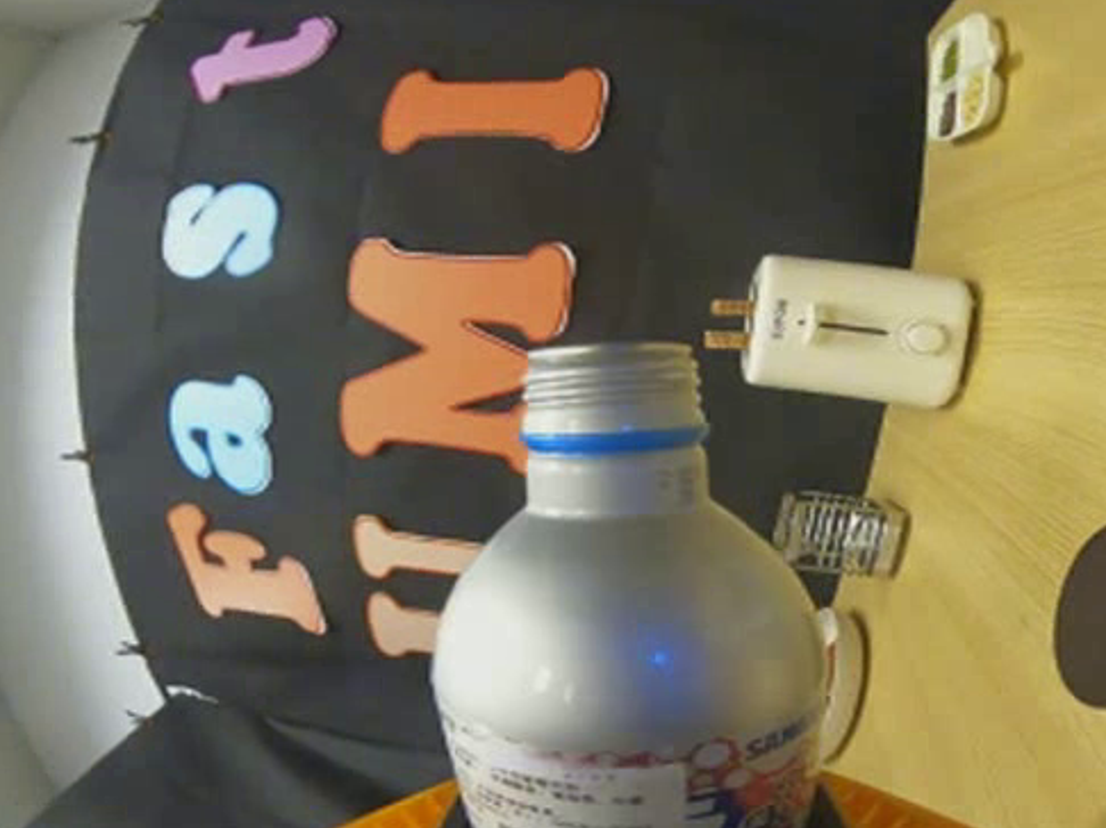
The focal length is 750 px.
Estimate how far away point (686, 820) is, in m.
0.10
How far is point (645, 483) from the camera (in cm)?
10.3
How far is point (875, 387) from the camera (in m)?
0.38
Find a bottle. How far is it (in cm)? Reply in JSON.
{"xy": [626, 663], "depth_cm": 9.4}
